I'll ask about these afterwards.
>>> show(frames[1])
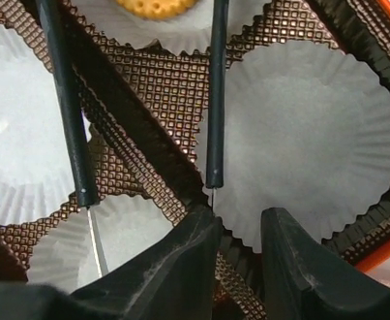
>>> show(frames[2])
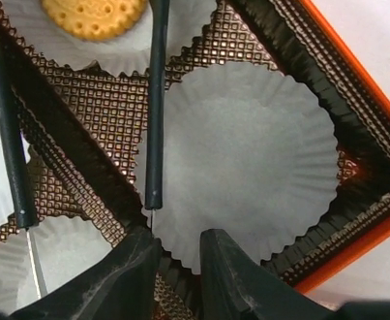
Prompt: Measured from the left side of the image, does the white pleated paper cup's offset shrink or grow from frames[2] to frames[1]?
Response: grow

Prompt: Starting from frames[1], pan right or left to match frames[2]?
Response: right

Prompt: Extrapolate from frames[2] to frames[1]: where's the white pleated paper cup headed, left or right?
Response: right

